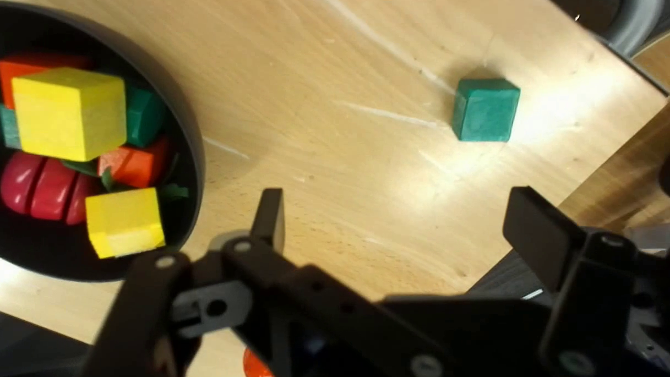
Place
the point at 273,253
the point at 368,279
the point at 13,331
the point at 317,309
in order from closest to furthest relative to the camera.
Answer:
1. the point at 317,309
2. the point at 273,253
3. the point at 368,279
4. the point at 13,331

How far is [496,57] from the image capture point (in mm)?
257

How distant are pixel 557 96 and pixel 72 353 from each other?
1284 millimetres

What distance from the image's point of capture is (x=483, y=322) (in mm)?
87

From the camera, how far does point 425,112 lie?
10.87 inches

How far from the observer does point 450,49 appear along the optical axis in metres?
0.255

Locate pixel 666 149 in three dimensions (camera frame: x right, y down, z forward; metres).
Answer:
(0.333, -0.039, 0.409)

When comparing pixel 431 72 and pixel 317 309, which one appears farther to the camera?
pixel 431 72

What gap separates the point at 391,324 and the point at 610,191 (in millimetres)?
463

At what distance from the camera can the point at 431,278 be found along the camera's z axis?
35.0 centimetres

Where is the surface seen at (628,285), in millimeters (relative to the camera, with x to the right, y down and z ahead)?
(65, 22, 90)

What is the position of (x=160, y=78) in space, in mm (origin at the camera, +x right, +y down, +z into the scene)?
(-98, -61, 226)

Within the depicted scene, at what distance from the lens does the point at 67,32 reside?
24.7cm

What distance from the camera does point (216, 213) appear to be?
31.9 centimetres

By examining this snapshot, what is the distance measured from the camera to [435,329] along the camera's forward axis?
0.271ft

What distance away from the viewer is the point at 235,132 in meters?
0.285

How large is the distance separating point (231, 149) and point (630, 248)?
242 mm

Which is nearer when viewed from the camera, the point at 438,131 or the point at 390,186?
the point at 438,131

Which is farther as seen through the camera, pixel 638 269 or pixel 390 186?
pixel 390 186

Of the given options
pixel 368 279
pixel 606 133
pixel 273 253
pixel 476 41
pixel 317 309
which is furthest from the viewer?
pixel 368 279

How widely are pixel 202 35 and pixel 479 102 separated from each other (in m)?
0.177

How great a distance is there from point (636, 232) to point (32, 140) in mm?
554

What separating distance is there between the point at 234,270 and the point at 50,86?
0.537 ft
